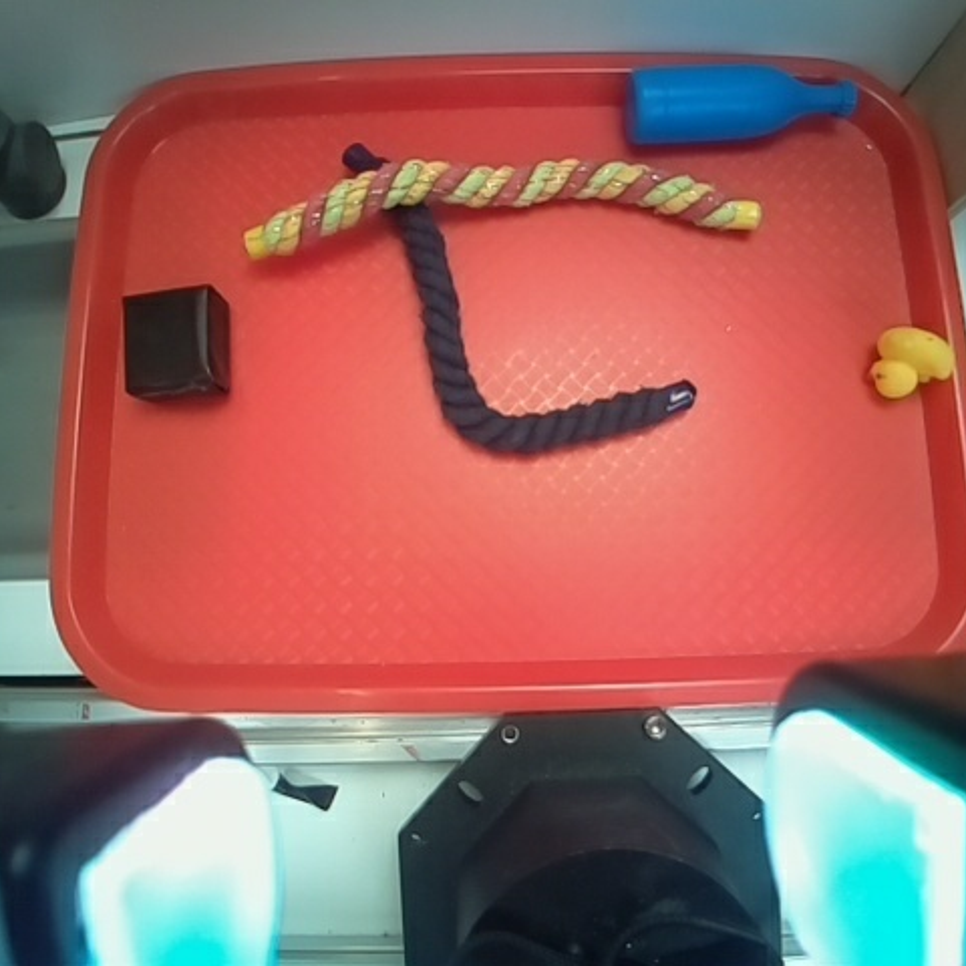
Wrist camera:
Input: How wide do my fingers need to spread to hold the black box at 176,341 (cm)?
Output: about 4.3 cm
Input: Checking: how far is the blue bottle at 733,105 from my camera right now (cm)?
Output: about 29.7 cm
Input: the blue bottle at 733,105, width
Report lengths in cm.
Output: about 3.4 cm
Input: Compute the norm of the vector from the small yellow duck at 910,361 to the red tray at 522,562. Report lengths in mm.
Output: about 198 mm
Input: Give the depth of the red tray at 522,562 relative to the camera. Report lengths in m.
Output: about 0.292 m
